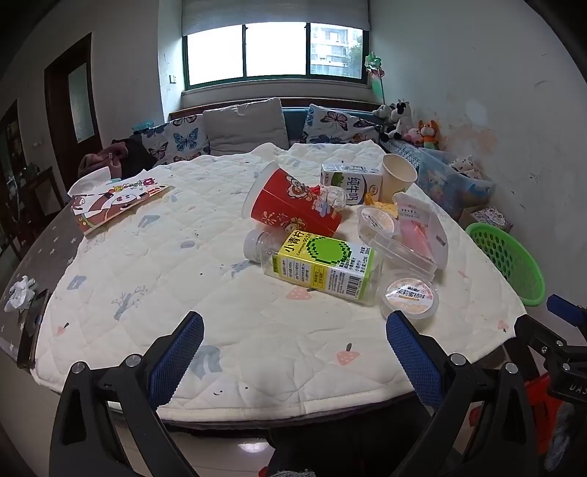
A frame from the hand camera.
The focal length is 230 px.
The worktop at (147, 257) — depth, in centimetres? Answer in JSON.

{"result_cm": 29.9}

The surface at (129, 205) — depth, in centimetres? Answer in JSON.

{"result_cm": 42.1}

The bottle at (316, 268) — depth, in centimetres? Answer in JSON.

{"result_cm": 23.1}

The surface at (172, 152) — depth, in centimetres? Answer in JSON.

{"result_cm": 142.4}

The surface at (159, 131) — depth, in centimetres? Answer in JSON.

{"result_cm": 135.9}

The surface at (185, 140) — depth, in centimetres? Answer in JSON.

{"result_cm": 141.9}

